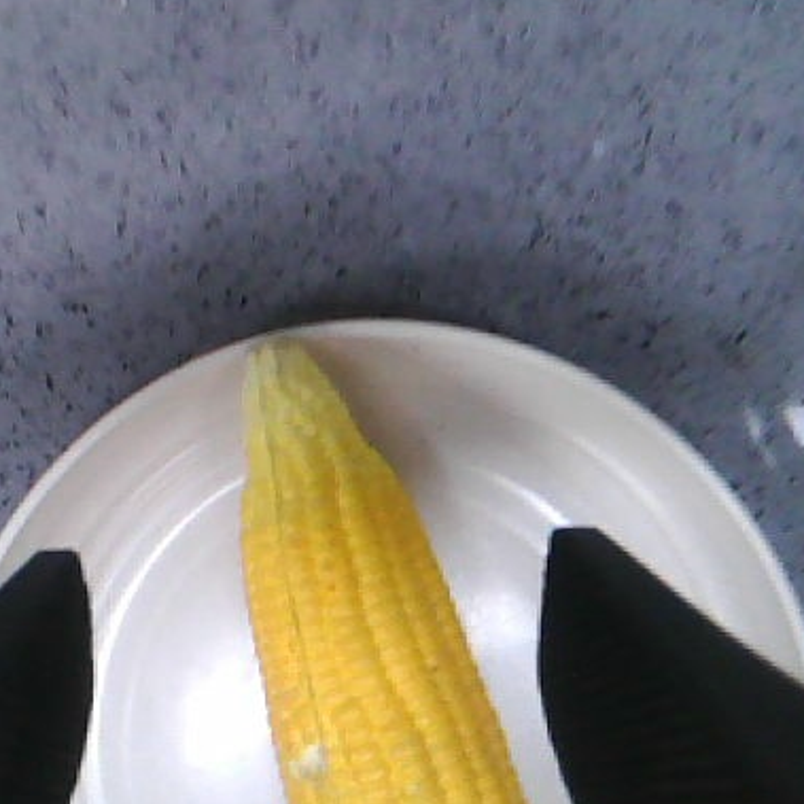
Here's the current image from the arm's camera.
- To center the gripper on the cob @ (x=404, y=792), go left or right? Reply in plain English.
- The cob @ (x=404, y=792) lies to the gripper's right.
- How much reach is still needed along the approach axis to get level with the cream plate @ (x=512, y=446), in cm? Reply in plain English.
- The fingertips would draw level with the cream plate @ (x=512, y=446) after a forward move of 11.7 cm.
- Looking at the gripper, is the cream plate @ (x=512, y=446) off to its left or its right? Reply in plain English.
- Horizontally, the cream plate @ (x=512, y=446) is offset from the gripper to the right.
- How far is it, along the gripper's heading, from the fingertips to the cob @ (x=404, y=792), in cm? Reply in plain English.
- The approach depth from the fingertips to the cob @ (x=404, y=792) is about 4.0 cm.
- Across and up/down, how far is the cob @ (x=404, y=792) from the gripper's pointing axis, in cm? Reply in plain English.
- To center the cob @ (x=404, y=792) on the tool axis, the gripper moves 1.7 cm to the right and 6.8 cm down.
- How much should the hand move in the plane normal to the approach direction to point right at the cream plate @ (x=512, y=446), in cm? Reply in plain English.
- The in-plane displacement from the gripper axis to the cream plate @ (x=512, y=446) amounts to 4.9 cm to the right and 4.0 cm down.
